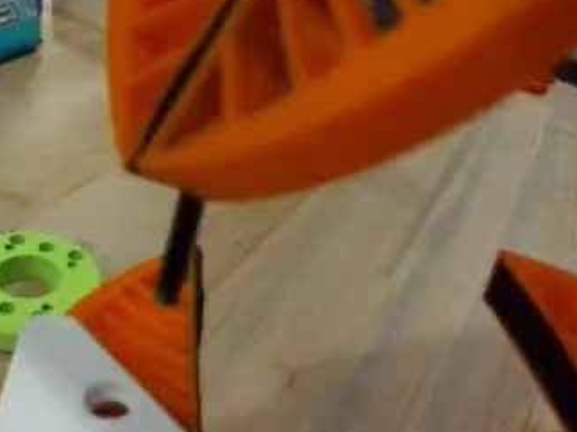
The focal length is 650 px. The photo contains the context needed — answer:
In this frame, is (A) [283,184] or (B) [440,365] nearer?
(A) [283,184]

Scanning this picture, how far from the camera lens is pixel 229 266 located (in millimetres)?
449

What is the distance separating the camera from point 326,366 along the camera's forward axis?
15.60 inches

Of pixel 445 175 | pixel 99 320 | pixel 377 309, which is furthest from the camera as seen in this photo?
pixel 445 175

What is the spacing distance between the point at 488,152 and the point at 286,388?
1.372ft

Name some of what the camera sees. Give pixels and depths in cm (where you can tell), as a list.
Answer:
- dark pin [181, 247]: 11.1 cm
- holder [25, 306]

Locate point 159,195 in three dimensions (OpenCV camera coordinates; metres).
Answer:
(-0.100, -0.016, 0.499)

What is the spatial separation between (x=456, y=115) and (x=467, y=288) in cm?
41.6

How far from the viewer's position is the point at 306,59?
0.10 m

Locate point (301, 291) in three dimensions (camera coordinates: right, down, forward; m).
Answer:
(0.008, 0.052, 0.447)

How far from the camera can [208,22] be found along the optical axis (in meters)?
0.12

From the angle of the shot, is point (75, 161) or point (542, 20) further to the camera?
point (75, 161)

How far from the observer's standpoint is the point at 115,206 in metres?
0.47

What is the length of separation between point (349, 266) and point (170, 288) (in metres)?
0.38

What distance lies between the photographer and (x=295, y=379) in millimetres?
382

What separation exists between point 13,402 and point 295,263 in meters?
0.36

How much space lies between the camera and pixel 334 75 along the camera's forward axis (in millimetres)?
98

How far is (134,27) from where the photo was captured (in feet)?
0.42
